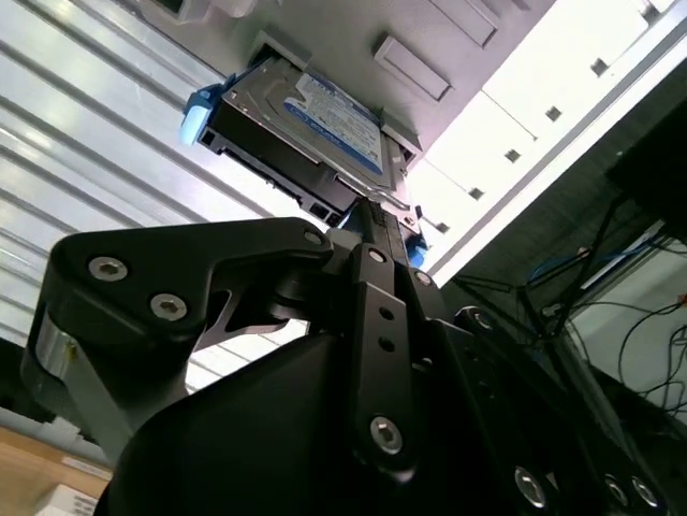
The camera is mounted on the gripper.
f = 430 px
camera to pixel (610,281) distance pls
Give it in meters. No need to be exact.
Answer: 1.19 m.
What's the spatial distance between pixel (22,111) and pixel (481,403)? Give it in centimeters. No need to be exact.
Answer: 39 cm.
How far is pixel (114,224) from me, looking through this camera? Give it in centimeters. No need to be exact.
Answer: 37 cm.
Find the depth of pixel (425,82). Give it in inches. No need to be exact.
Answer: 11 in.
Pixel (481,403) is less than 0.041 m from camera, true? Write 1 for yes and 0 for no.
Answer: 0
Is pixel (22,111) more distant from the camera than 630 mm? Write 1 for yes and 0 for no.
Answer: 0
